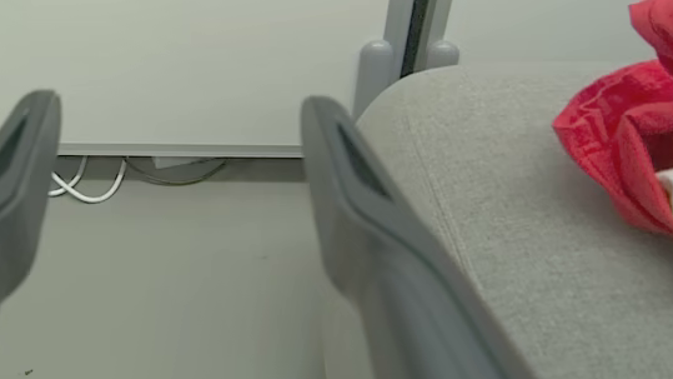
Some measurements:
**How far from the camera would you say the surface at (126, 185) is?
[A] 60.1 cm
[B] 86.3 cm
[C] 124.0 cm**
B

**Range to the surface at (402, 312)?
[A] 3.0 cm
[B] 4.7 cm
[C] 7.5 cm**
C

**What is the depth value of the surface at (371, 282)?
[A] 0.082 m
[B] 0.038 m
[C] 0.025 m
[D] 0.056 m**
A

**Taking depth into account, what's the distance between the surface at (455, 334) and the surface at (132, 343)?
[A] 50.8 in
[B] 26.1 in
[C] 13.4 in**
B

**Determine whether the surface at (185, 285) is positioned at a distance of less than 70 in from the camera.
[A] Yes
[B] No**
A

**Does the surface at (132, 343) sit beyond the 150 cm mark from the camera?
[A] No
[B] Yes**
A

